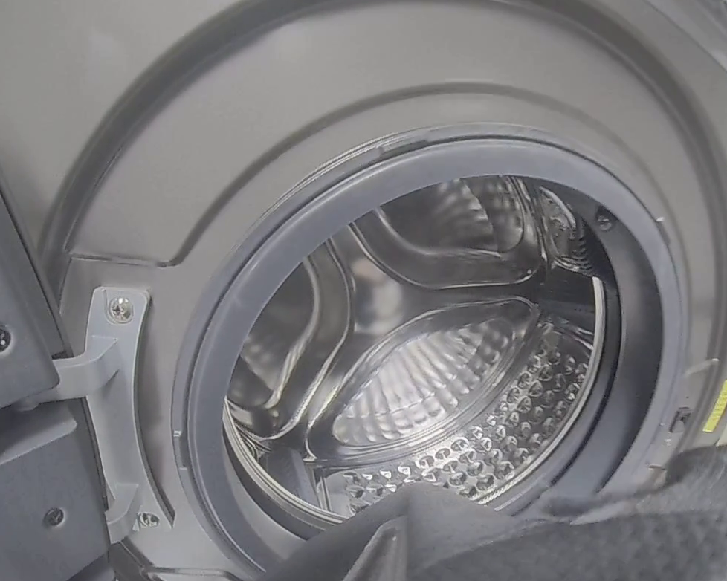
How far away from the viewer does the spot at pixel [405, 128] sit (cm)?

Its depth is about 15.6 cm.

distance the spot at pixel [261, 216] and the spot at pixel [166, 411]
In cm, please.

Just about 9.7 cm.

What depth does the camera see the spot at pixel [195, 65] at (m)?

Maybe 0.132 m.

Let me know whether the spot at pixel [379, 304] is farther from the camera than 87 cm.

no

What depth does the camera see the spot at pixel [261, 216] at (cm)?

Estimated at 15.3 cm.

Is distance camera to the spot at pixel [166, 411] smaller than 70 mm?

no

